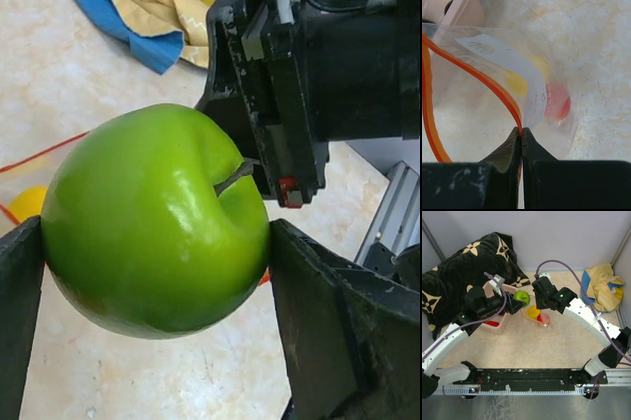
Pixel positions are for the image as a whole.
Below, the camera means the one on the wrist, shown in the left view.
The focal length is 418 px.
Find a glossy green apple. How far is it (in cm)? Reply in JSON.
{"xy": [157, 218], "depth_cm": 10.9}
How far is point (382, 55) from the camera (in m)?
0.156
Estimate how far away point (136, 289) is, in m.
0.111
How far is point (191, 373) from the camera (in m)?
0.435
